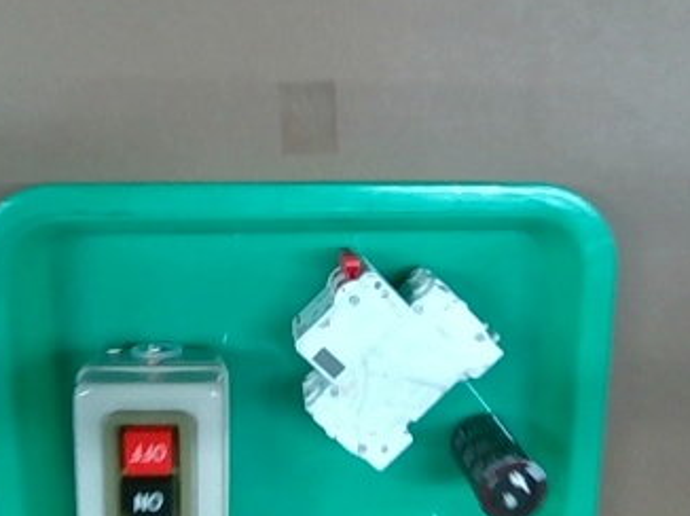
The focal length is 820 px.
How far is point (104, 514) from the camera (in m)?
0.32
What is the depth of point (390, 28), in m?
0.34
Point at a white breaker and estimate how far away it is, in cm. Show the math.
Position in the image: (388, 349)
Endpoints: (313, 415), (444, 284)
Span in pixels = √((444 − 313)² + (415 − 284)²) = 185 px
Real span ≈ 7.6 cm
Depth = focal length × real span ÷ span in pixels = 820 × 7.6 ÷ 185 = 33.7 cm
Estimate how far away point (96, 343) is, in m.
0.35
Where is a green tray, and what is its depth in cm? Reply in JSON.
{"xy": [77, 269], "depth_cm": 34.6}
